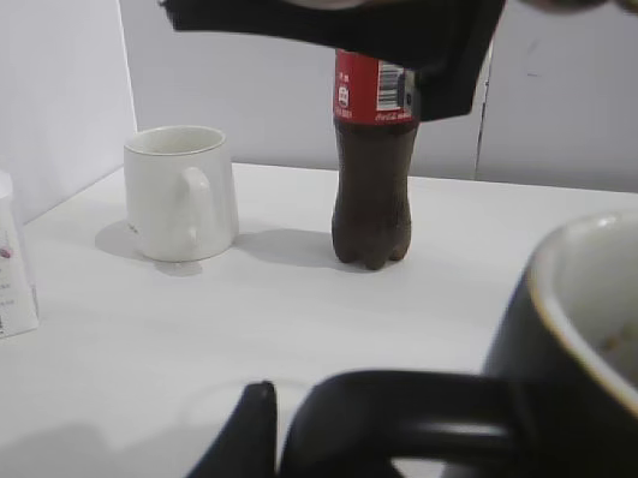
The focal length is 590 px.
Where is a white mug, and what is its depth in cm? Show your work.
Location: (179, 186)
Edges: (127, 200), (233, 187)
Apparent span = √((233 - 127)² + (200 - 187)²) = 107 px
Real span ≈ 8.5 cm
Depth = focal length · real span / apparent span = 590 · 8.5 / 107 = 46.9 cm
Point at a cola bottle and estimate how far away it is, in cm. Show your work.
Location: (375, 93)
Edges: (339, 160), (410, 161)
Apparent span = √((410 - 339)² + (161 - 160)²) = 71 px
Real span ≈ 5.2 cm
Depth = focal length · real span / apparent span = 590 · 5.2 / 71 = 43.2 cm
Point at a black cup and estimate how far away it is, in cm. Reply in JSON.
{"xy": [548, 438], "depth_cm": 7.2}
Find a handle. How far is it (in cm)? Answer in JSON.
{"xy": [358, 419], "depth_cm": 7.6}
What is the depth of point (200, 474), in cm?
8.4
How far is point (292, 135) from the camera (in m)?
0.692
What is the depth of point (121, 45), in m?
0.696
